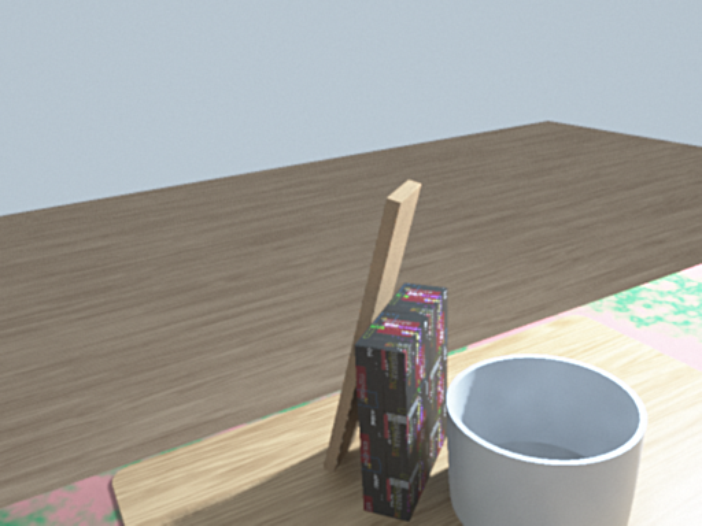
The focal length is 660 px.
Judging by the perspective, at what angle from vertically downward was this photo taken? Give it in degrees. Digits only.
68
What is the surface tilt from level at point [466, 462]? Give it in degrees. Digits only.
89
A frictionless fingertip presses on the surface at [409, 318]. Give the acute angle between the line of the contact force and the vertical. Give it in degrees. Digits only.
0
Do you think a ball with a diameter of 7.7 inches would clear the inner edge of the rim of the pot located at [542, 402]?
no
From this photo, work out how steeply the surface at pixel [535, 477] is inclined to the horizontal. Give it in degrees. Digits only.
90
